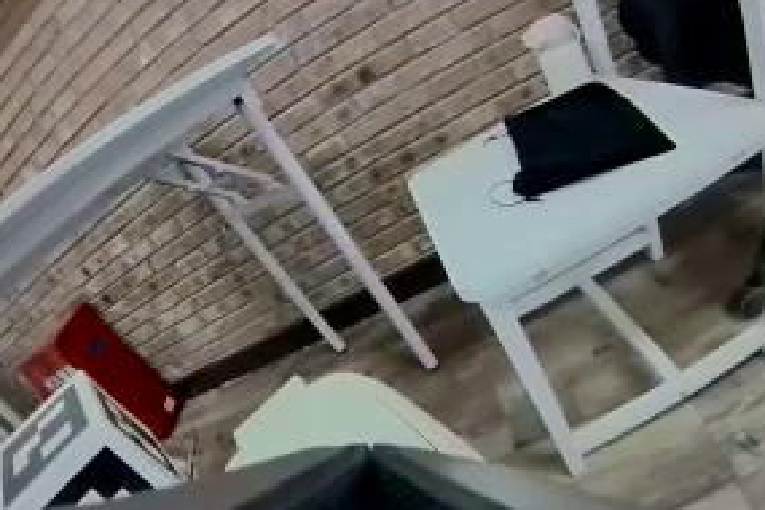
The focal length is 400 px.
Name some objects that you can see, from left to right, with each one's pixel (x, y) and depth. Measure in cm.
red box: [87, 344], 116.0 cm
black cloth pouch: [589, 130], 43.0 cm

